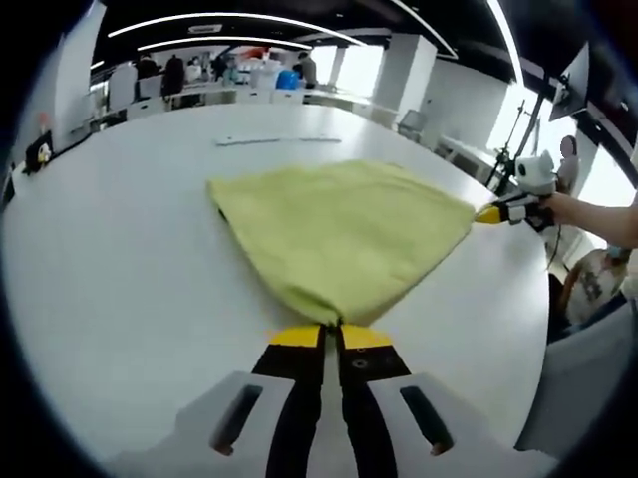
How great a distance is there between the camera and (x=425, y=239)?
0.762ft

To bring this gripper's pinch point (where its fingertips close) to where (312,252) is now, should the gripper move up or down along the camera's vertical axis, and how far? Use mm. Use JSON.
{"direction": "up", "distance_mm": 37}

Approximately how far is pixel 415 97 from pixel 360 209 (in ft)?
14.309

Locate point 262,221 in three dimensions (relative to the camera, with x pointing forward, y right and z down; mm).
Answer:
(193, -62, -14)

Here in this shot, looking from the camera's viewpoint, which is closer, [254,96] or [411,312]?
[411,312]

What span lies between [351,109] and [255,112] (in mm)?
2456

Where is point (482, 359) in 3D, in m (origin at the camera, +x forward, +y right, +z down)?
(0.126, 0.138, 0.111)

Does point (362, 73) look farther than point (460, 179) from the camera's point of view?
Yes

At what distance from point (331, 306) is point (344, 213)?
0.372ft

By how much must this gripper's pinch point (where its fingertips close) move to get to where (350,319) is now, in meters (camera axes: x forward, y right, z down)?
(0.012, 0.018, 0.006)

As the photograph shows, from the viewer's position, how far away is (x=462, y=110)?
10.317ft

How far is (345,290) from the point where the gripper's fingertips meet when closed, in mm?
35

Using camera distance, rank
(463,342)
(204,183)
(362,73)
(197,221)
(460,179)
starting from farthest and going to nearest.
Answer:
(362,73), (460,179), (204,183), (197,221), (463,342)

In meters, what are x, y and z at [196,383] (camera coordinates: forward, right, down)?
(0.086, -0.080, 0.090)

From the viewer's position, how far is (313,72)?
3.071 m

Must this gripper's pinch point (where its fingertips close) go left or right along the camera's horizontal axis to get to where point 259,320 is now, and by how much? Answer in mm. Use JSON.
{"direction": "left", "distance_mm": 44}

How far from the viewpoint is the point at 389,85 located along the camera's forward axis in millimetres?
3204

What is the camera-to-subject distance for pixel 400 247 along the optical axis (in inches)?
8.19

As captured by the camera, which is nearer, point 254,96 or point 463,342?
point 463,342

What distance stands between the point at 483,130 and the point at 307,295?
4.739 m

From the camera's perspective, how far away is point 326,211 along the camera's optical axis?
0.223m

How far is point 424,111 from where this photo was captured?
3.773m

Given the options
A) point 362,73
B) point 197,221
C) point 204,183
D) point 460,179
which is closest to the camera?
point 197,221

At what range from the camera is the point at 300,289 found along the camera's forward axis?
0.146 meters

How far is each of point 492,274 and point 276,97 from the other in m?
2.435

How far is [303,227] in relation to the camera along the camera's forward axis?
198 millimetres
